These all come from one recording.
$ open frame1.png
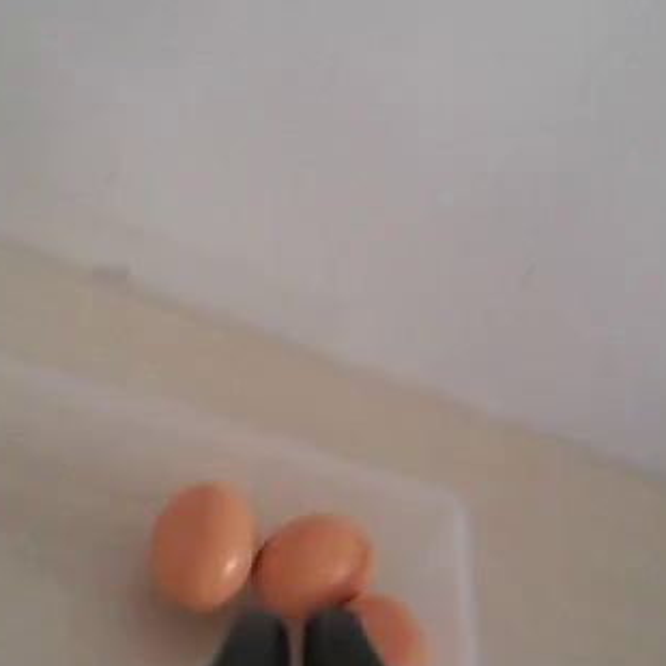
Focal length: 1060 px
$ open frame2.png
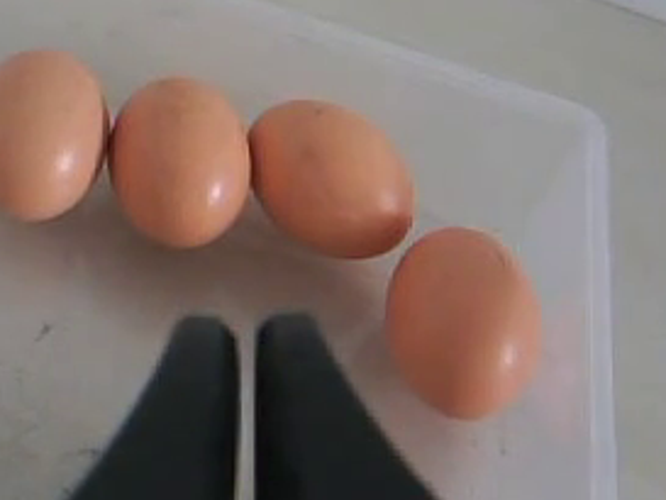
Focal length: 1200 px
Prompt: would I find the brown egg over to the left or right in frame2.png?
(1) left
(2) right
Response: 2

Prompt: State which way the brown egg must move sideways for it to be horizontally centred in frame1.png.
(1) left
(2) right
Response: 2

